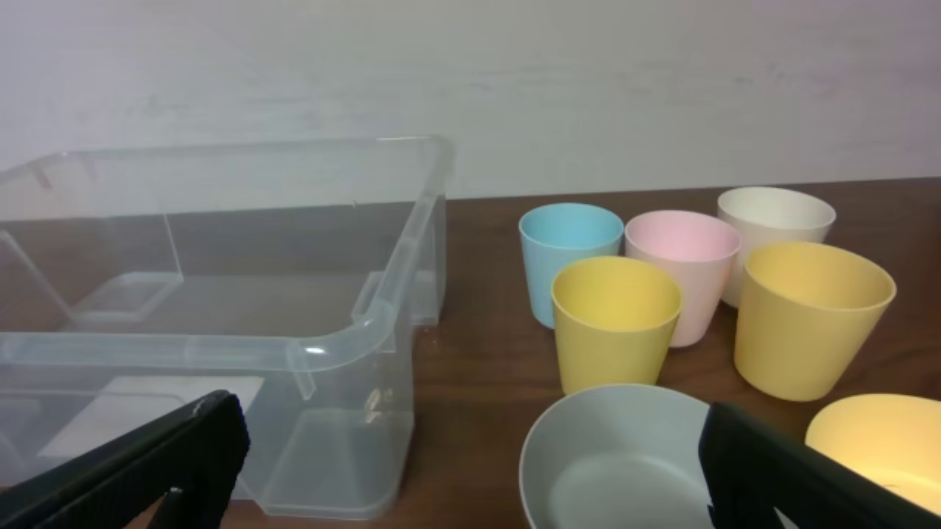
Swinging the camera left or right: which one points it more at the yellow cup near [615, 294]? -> right
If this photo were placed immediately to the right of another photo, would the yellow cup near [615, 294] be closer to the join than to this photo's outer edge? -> no
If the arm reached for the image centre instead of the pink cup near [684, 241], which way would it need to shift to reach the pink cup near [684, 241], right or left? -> right
